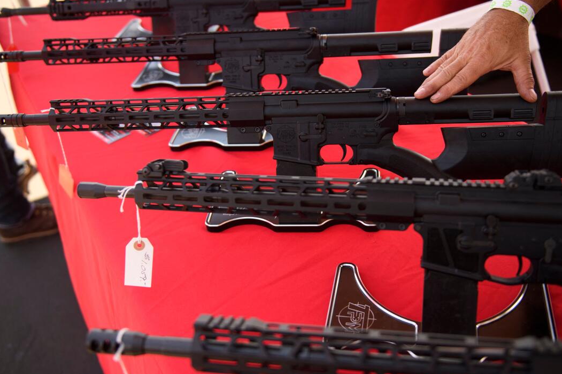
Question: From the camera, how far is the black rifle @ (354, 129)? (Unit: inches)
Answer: 36.2 inches

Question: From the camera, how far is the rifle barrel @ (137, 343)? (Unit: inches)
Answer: 24.6 inches

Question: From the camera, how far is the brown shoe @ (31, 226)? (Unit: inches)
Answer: 60.9 inches

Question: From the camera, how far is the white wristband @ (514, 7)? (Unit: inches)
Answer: 36.7 inches

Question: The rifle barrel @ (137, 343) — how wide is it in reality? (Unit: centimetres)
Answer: 2.4 centimetres

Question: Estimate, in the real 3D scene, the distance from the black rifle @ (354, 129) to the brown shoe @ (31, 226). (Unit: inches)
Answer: 40.9 inches

